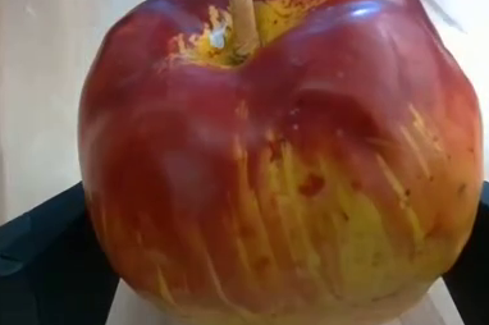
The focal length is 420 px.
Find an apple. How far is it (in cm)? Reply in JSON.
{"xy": [280, 126], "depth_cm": 5.8}
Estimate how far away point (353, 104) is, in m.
0.06
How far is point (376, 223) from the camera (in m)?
0.06
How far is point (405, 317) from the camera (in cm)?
12.2
